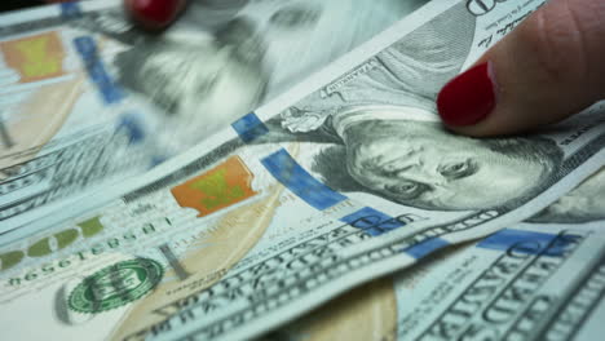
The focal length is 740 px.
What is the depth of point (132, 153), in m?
0.158
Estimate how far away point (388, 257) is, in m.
0.111
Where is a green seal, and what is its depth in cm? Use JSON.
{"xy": [115, 286], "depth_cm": 12.1}
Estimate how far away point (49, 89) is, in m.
0.168
